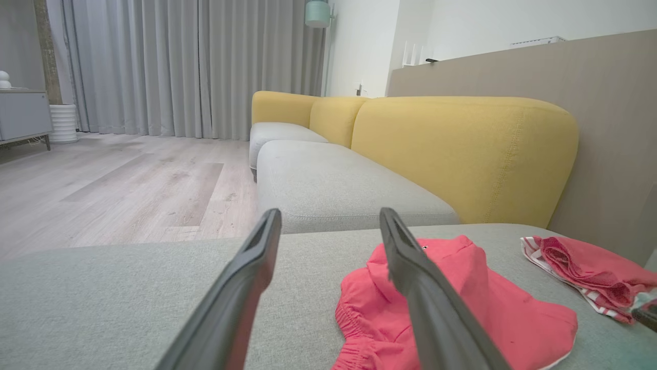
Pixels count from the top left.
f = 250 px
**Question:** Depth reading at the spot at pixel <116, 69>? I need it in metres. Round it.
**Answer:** 2.8

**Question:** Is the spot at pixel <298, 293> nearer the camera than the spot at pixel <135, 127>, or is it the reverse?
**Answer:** spot at pixel <298, 293>

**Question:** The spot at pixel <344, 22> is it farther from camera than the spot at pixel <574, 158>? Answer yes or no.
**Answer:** Yes.

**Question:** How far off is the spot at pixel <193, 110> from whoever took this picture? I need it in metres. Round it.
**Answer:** 3.2

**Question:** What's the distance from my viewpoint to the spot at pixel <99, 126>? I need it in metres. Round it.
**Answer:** 2.9

